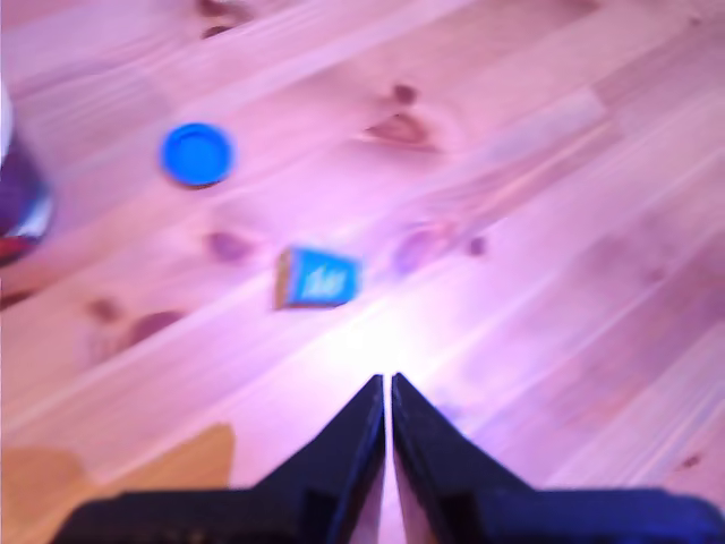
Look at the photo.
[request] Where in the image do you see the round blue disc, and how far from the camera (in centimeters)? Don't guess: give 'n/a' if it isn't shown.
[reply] (196,153), 28.6 cm
